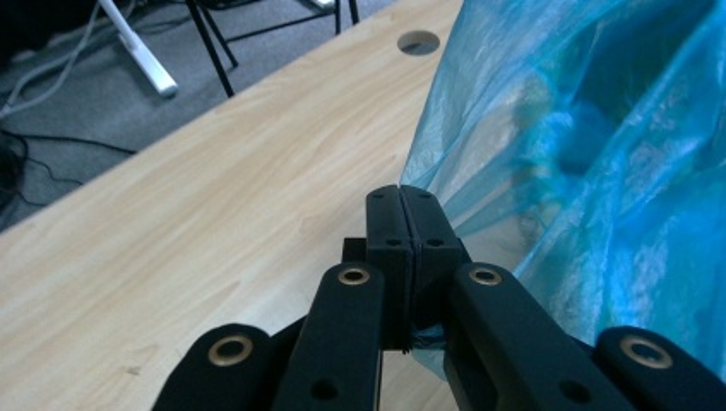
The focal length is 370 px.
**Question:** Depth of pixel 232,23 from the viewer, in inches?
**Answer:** Estimated at 62.3in.

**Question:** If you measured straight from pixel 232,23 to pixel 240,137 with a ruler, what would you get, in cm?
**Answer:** ~146.3cm

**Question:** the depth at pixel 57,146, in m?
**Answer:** About 1.303m from the camera.

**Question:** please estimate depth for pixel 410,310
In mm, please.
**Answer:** Looks like 84mm.

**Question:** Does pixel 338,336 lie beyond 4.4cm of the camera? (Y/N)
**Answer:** Y

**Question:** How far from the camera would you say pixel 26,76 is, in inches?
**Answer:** Roughly 60.3in.

